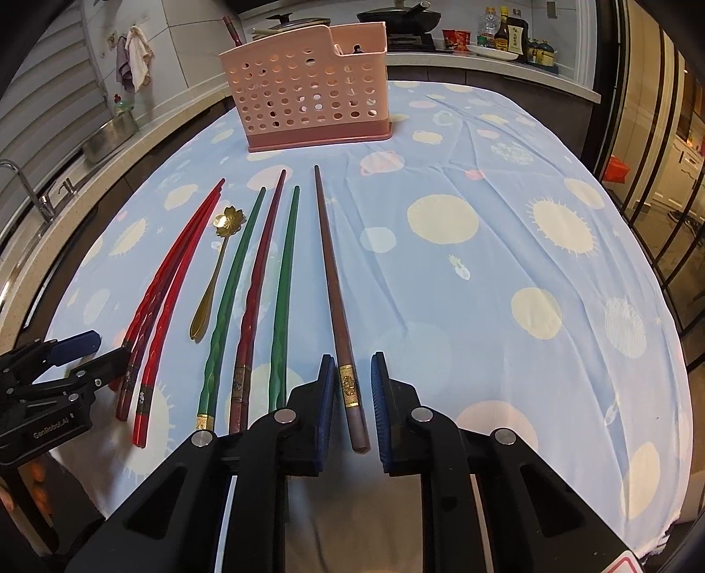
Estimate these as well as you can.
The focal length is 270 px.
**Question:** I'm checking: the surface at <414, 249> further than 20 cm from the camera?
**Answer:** no

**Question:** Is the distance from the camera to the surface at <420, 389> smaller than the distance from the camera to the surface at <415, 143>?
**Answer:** yes

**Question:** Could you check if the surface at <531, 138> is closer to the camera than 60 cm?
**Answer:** yes

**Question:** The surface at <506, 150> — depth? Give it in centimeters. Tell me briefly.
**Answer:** The surface at <506, 150> sits 24.1 cm from the camera.

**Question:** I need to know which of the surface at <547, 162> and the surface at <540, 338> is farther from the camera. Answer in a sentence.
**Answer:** Ranking the surface at <547, 162> and the surface at <540, 338> by depth, the farther comes out as the surface at <547, 162>.

